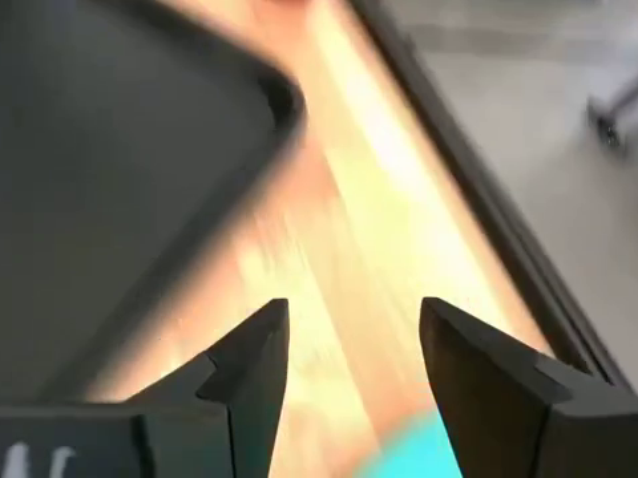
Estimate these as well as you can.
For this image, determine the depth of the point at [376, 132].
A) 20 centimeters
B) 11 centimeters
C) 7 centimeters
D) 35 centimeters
D
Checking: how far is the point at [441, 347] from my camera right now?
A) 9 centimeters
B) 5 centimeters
A
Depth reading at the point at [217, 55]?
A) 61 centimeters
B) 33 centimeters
B
